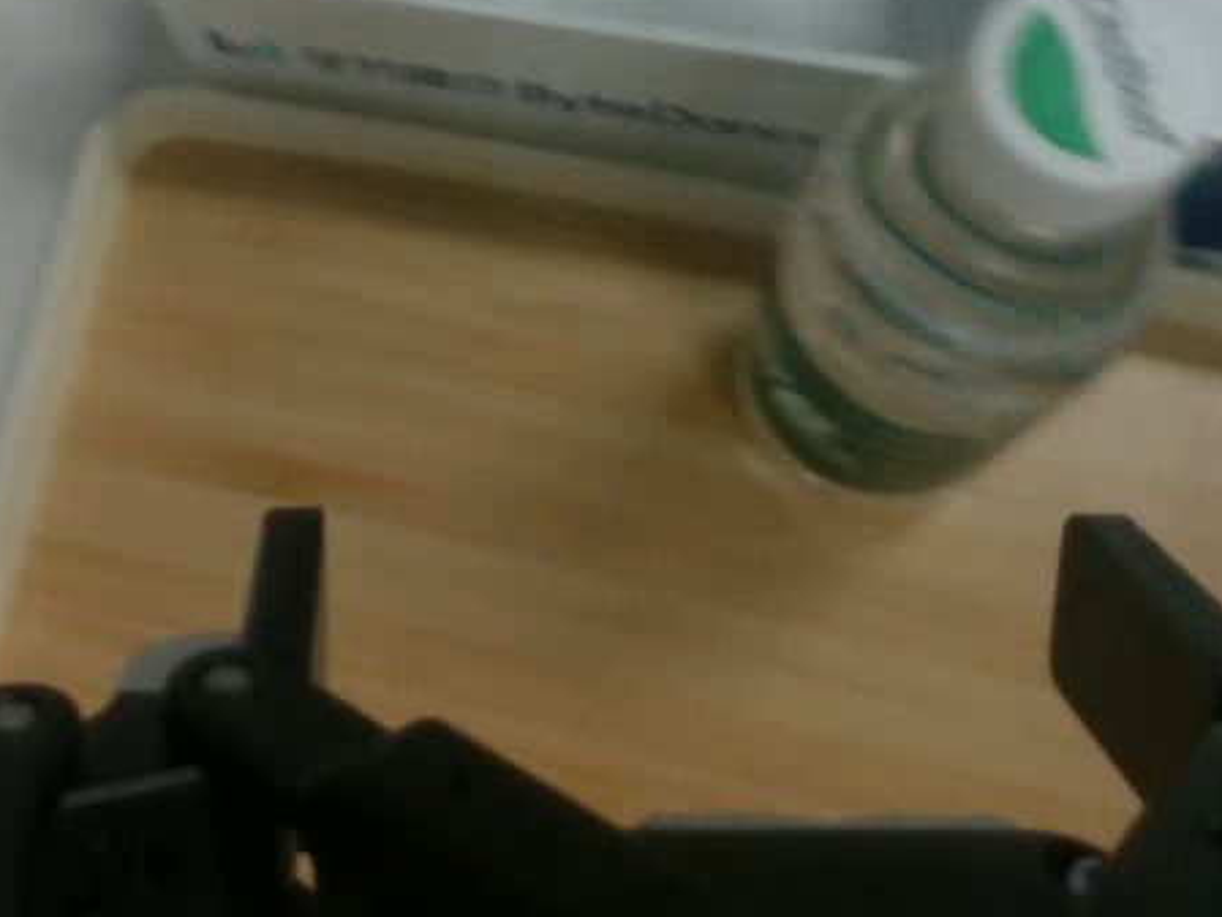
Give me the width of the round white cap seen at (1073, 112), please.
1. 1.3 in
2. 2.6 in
1
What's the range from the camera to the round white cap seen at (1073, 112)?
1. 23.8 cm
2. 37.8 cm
1
